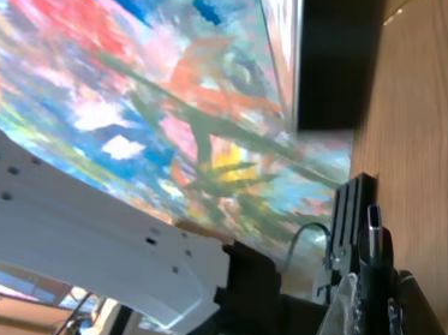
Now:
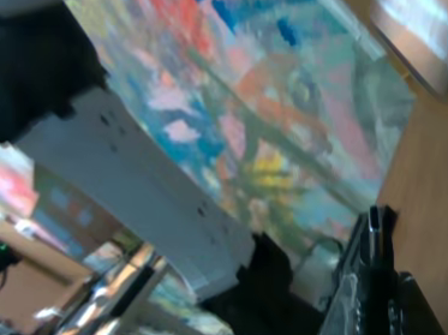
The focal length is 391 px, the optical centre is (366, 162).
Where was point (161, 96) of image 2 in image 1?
[87, 114]
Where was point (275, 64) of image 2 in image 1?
[204, 49]
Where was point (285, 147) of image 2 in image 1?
[240, 136]
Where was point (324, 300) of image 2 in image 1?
[322, 290]
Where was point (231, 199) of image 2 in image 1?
[198, 204]
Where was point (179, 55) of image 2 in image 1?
[93, 64]
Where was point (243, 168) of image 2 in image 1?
[201, 169]
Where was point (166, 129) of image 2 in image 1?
[104, 148]
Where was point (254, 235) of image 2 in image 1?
[225, 247]
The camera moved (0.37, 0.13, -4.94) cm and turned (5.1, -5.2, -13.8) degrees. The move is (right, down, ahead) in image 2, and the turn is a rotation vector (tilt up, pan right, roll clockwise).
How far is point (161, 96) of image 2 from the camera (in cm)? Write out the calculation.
Same point in image 1: (87, 114)
Lens distortion: small
Without the rotation = (87, 114) rotated by (-5.1, 5.2, 13.8) degrees = (154, 94)
Parallax in x = 154 − 161 = -7 px, too small to triangulate
Estimated depth ≈ 116.3 cm
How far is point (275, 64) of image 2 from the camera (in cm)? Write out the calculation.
Same point in image 1: (204, 49)
Lens distortion: small
Without the rotation = (204, 49) rotated by (-5.1, 5.2, 13.8) degrees = (273, 59)
Parallax in y = 59 − 64 = -5 px, too small to triangulate
Estimated depth ≈ 92.8 cm
